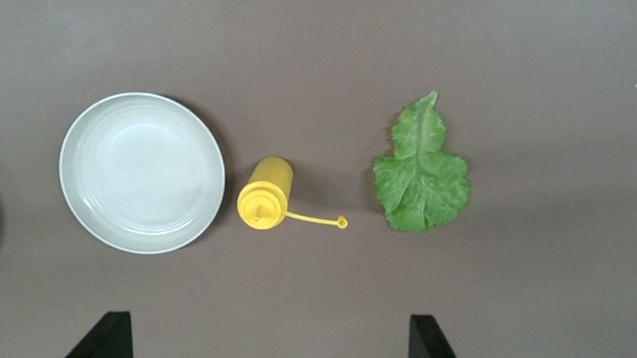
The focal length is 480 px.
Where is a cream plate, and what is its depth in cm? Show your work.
Location: (140, 158)
Endpoints: (59, 173), (223, 173)
Apparent span = 223 - 59 = 164 px
Actual span ≈ 19.7 cm
Depth = focal length × actual span / apparent span = 480 × 19.7 / 164 = 57.7 cm
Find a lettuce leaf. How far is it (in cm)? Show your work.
Location: (421, 182)
Endpoints: (396, 122), (440, 224)
Apparent span = √((440 - 396)² + (224 - 122)²) = 111 px
Actual span ≈ 13.9 cm
Depth = focal length × actual span / apparent span = 480 × 13.9 / 111 = 60.1 cm
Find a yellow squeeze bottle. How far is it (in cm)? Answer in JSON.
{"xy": [263, 200], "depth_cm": 43.6}
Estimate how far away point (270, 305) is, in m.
0.62
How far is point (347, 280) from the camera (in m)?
0.61
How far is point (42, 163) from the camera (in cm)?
58.9
